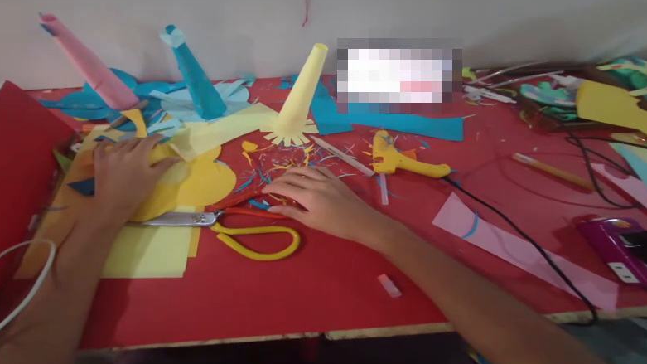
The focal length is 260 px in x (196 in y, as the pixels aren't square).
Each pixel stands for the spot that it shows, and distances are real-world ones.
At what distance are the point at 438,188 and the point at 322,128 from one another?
0.22 metres

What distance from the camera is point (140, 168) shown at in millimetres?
321

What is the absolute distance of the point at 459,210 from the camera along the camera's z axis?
0.44 metres

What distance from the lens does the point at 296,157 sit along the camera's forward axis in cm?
43.2

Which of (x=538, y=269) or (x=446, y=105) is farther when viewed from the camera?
(x=446, y=105)

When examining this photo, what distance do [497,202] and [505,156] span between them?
120 millimetres

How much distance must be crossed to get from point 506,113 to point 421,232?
1.279ft

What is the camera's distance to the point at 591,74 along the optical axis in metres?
0.69

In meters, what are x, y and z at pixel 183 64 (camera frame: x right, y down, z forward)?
(-0.201, -0.226, 0.328)

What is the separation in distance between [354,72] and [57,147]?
562 mm

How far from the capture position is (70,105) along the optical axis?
1.291ft

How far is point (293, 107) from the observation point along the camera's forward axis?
1.203 feet

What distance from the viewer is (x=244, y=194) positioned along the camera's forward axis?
382mm

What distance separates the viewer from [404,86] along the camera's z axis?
1.723ft

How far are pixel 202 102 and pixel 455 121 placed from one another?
46.2 cm

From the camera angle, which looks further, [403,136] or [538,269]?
[403,136]

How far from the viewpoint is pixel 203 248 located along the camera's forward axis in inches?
13.29

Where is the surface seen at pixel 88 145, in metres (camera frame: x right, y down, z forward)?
(-0.402, -0.079, 0.375)

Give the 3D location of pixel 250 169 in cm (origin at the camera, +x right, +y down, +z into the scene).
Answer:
(-11.6, -2.5, 40.5)

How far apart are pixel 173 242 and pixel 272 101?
0.37 m
